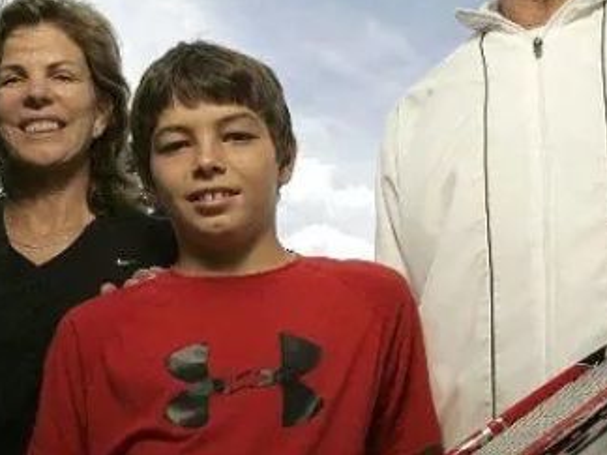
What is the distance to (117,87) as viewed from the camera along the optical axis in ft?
8.87

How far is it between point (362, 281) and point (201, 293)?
292 millimetres

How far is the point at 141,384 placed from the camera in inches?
78.6

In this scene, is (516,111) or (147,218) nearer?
(516,111)

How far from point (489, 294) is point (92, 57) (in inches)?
45.7

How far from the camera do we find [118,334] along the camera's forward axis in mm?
2071

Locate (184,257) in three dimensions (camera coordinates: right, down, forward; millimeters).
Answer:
(-227, 57, 2255)

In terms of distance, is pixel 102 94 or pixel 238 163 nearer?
pixel 238 163

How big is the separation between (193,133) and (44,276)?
0.47m

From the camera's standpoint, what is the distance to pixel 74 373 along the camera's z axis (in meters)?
2.07

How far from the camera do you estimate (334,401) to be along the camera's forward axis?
1954mm

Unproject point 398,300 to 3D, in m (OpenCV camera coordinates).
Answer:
(0.17, 0.13, 2.11)

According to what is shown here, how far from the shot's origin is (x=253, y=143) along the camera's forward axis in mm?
2252

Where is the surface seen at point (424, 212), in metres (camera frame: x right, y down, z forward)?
(0.22, -0.03, 2.15)

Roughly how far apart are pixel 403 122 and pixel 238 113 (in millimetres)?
325

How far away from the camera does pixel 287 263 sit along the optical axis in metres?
2.22

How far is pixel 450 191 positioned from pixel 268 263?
37cm

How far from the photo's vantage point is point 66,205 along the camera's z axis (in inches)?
103

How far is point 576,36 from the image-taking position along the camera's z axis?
2.08m

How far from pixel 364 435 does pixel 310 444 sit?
10 centimetres

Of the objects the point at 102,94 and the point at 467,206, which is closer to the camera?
the point at 467,206
